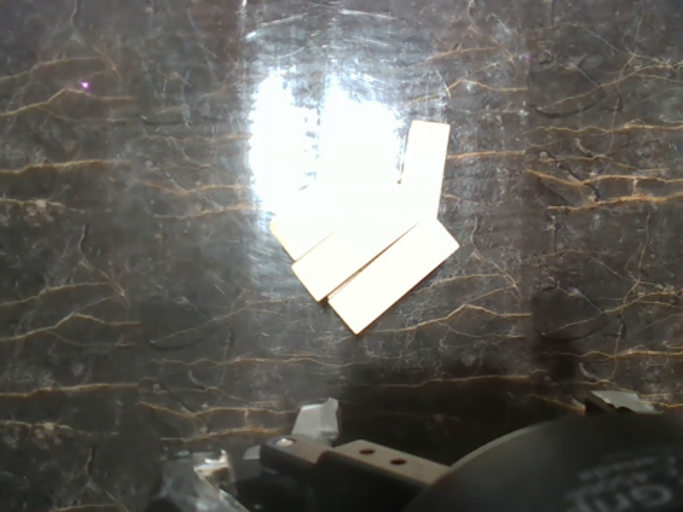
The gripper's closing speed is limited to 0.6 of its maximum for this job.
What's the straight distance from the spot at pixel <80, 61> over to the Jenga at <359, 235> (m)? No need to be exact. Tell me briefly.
Just about 0.22 m.

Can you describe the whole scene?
Several pale, flat-looking rectangular blocks lie close together near the middle of a dark surface with golden-brown veins. A bright glare reflects off the surface and washes out part of the blocks. Dark gripper parts, including a rounded piece with faint lettering, show along the bottom.

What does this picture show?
It shows a few pale rectangular blocks lying together on a dark, marble-patterned surface, with part of a gripper at the bottom edge.

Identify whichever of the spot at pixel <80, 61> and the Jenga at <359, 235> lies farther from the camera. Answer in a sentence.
The spot at pixel <80, 61> is farther.

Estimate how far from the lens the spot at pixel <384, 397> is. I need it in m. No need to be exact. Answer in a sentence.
The spot at pixel <384, 397> sits about 0.42 m away.

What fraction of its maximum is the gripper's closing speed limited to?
The closing speed is limited to 0.6 of its maximum.

